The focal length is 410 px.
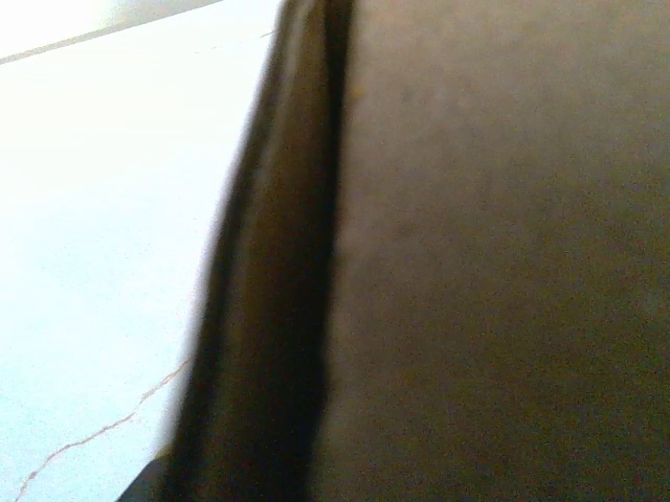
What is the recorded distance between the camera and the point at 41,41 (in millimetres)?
309

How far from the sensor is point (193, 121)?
0.259 metres

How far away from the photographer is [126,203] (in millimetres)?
225

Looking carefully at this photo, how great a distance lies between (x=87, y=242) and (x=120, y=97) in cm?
11.8

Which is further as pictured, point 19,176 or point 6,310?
point 19,176

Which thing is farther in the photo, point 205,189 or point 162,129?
point 162,129

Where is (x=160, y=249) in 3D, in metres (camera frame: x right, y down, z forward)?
(-0.088, 0.000, 0.207)

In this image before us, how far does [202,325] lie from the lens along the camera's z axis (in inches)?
7.25

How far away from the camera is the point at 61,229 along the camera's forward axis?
0.708 feet

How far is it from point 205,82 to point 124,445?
22.7cm

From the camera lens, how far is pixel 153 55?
0.299 meters

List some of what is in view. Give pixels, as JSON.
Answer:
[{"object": "paper box", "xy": [503, 263]}]

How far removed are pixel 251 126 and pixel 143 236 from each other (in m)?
0.095

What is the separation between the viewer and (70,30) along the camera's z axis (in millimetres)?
314

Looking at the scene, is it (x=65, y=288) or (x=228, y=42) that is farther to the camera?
(x=228, y=42)

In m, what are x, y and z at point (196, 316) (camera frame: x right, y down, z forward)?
(-0.063, 0.030, 0.187)

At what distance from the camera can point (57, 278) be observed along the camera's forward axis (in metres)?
0.200

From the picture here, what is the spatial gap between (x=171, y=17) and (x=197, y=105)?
0.389 ft
